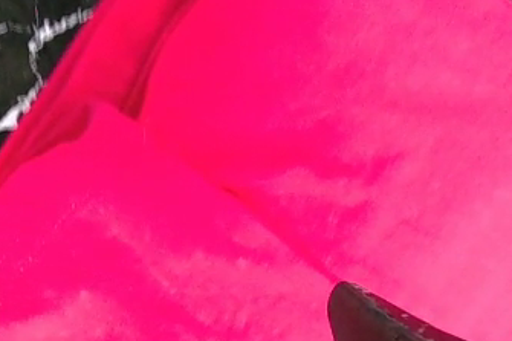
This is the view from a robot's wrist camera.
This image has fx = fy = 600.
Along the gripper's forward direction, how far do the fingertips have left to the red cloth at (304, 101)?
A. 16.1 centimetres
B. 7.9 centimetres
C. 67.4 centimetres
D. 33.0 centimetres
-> B
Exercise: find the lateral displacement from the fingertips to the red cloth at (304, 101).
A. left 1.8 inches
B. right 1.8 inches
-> B
